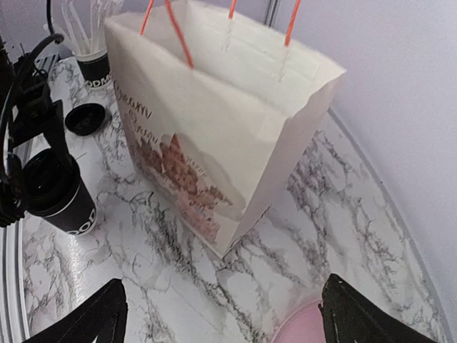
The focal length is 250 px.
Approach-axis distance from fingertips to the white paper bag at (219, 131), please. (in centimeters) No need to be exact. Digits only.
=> 10
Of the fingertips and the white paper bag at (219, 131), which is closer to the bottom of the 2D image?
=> The fingertips.
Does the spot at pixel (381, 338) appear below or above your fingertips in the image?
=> Below.
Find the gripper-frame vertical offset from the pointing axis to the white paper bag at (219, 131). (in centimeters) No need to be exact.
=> up by 4
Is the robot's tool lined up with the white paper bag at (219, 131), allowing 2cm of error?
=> No.
